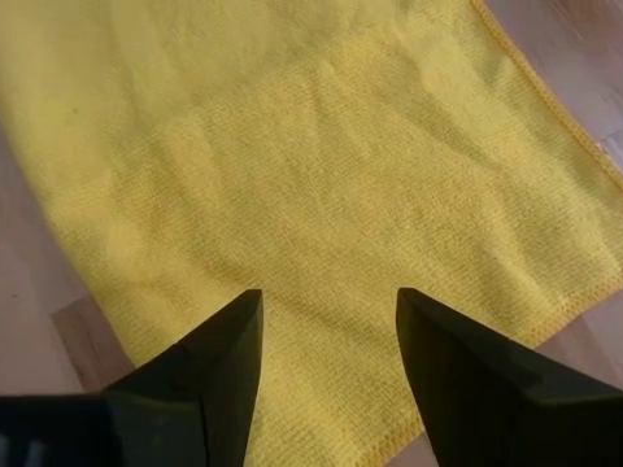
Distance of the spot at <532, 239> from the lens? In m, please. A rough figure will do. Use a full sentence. The distance from the camera to the spot at <532, 239> is 0.18 m.
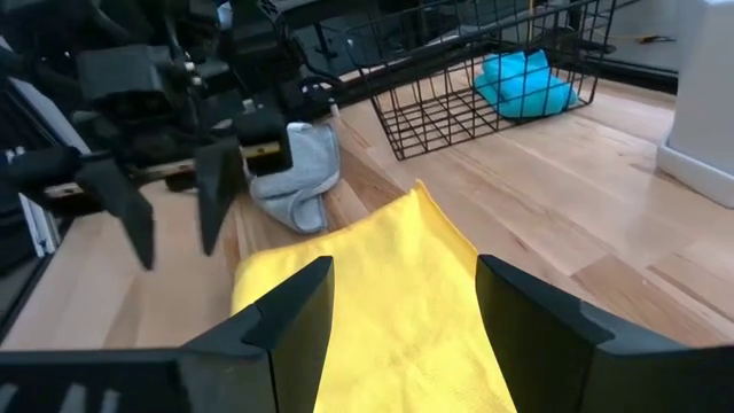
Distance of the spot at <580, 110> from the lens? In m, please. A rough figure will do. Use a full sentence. The distance from the camera to the spot at <580, 110> is 0.43 m.
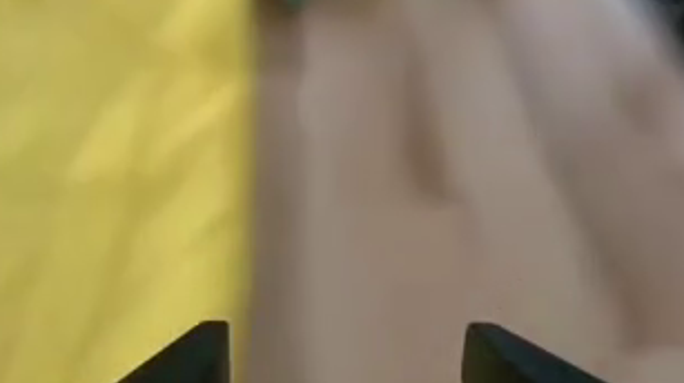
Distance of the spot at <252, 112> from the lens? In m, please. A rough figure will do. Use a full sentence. The distance from the camera to the spot at <252, 112> is 0.26 m.
